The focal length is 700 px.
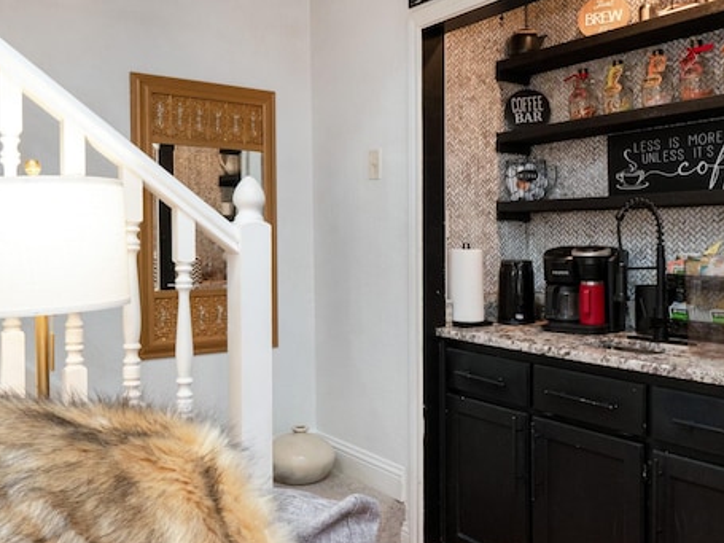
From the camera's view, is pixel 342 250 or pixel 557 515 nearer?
pixel 557 515

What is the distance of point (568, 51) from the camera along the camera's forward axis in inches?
106

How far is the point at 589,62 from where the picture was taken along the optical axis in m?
2.89

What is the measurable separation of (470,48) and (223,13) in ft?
3.78

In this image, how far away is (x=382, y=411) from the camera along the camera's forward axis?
304cm

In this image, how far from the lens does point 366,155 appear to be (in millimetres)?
3060

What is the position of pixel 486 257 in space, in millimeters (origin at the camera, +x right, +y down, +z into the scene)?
(541, -63, 3034)

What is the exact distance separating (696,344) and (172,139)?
225 cm

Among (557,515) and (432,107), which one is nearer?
(557,515)

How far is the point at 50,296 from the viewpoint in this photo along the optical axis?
1.33m

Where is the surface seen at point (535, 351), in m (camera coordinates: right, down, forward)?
(0.60, 0.27, 2.40)

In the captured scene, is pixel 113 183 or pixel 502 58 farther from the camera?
pixel 502 58

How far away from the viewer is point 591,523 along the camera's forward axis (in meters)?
2.22

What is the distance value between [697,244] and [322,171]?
1702 millimetres

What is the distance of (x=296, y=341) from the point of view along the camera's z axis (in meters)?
3.49

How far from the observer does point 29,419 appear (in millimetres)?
783

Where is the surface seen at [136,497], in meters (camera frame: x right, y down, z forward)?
(-0.21, 0.21, 0.67)

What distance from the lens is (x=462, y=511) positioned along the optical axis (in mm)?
2734

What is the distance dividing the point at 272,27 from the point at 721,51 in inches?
77.9

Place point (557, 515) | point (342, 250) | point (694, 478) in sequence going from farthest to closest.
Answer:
point (342, 250) → point (557, 515) → point (694, 478)

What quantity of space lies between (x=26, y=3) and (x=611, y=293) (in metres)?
2.54

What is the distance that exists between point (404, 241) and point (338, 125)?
75cm

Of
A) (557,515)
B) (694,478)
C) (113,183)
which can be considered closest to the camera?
(113,183)
